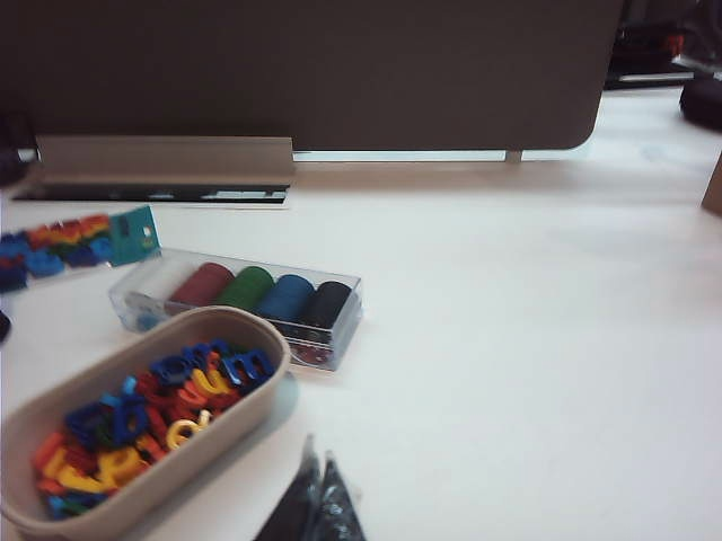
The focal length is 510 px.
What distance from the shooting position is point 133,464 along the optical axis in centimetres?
31.8

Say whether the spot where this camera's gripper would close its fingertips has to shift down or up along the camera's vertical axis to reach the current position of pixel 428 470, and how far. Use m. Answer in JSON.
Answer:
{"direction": "down", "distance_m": 0.094}

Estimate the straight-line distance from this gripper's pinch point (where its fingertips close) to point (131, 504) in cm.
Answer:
24.8

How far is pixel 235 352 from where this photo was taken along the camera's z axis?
1.313ft

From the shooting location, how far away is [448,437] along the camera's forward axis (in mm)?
355

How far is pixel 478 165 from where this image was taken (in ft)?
2.47

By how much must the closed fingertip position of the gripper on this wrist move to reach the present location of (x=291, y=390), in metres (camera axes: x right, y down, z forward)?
(-0.050, 0.057, 0.301)

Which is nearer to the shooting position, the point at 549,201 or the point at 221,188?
the point at 549,201

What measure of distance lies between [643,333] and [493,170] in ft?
1.18

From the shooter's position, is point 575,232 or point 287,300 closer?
point 287,300

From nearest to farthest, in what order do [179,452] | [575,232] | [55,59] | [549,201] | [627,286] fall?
[179,452] → [627,286] → [575,232] → [549,201] → [55,59]

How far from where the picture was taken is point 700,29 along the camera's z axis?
23.10 inches

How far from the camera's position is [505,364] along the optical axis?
41.2cm

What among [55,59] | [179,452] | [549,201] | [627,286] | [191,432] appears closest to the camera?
[179,452]

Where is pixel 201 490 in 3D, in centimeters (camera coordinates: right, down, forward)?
(-10.6, 14.2, 32.9)

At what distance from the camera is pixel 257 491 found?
32.7 cm

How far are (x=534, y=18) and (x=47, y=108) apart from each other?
0.68 meters

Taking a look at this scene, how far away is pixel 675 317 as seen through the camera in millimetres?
456

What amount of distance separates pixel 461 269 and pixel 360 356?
6.37 inches

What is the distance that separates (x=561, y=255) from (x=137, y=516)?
1.468 feet

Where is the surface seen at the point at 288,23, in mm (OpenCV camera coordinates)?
(-101, -312, 654)

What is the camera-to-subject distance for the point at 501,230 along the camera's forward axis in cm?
59.2

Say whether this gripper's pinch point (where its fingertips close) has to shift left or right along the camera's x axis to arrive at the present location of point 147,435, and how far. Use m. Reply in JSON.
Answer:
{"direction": "left", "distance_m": 0.134}

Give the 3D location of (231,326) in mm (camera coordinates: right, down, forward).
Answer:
(-107, 45, 404)

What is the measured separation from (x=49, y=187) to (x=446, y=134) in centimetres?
56.2

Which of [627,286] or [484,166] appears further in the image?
[484,166]

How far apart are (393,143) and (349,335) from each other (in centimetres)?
39.3
